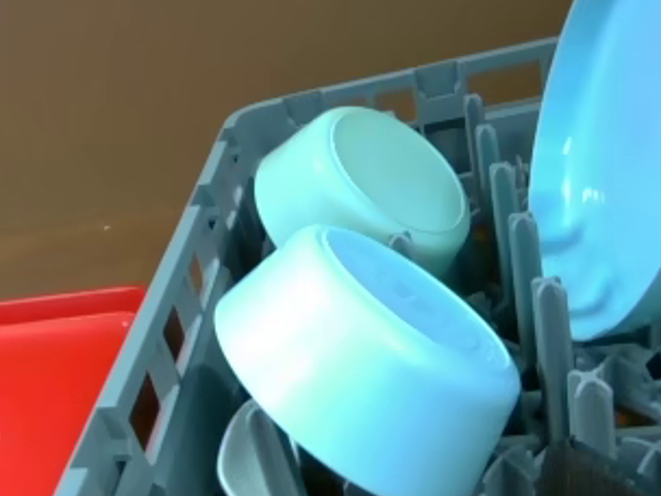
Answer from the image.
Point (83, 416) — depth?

401 mm

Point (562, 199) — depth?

401 mm

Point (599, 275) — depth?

359 mm

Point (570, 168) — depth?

400 mm

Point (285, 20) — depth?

570 mm

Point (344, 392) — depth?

231 mm

